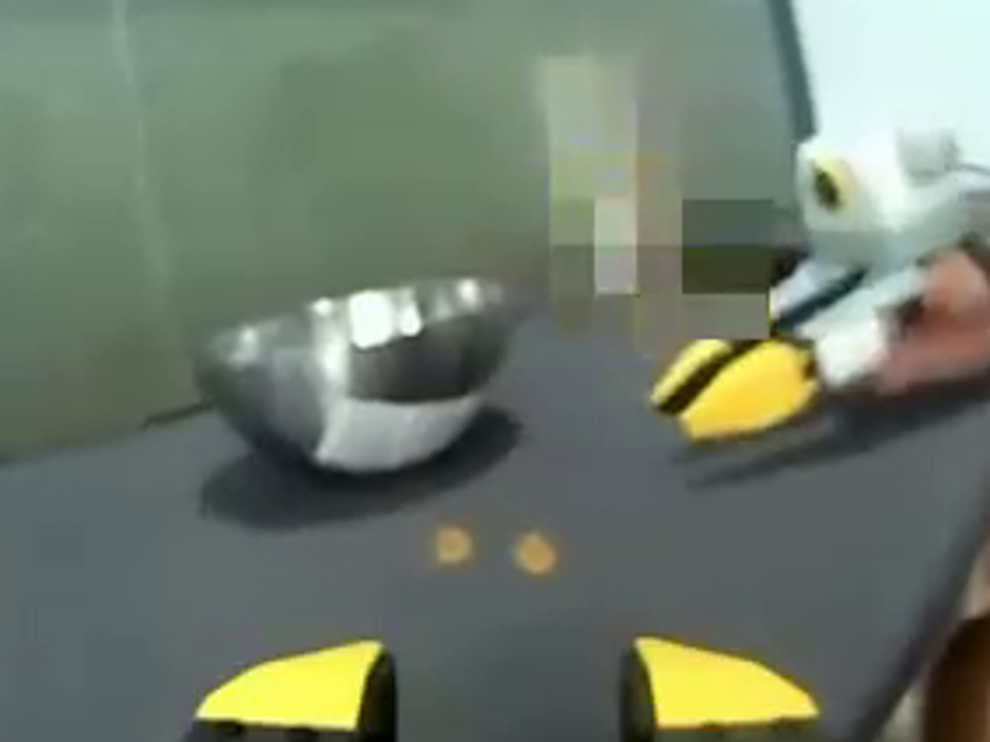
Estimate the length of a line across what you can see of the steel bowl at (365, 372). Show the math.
Real span ≈ 16.1 cm
Edges: (216, 405), (503, 361)
Apparent span = √((503 - 216)² + (405 - 361)²) = 290 px
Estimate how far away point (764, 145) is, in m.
1.455
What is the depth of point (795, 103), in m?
1.506
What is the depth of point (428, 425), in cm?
38.5
